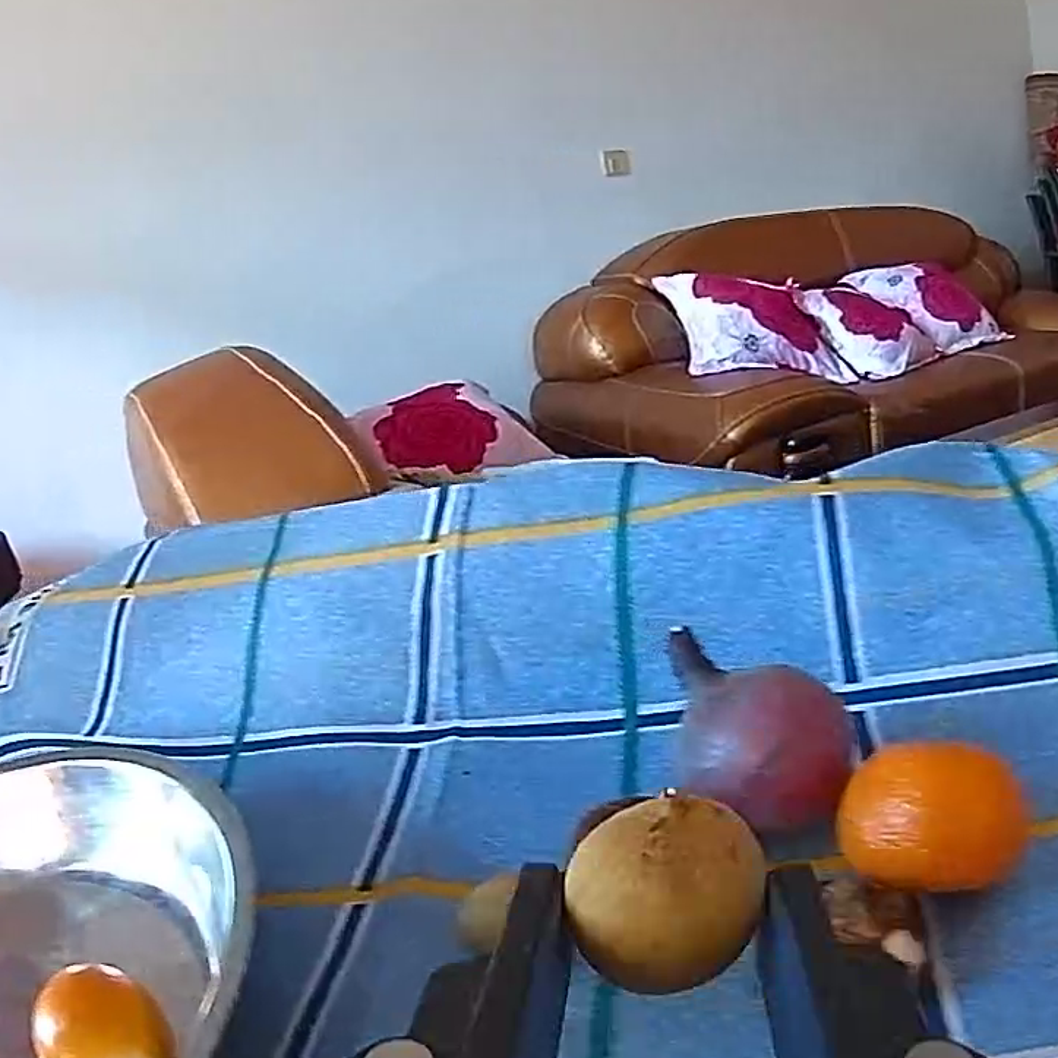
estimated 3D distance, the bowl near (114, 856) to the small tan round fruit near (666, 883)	10 in.
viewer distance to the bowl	11 in.
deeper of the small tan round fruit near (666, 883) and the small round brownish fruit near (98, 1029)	The small round brownish fruit.
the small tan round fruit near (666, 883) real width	1 in.
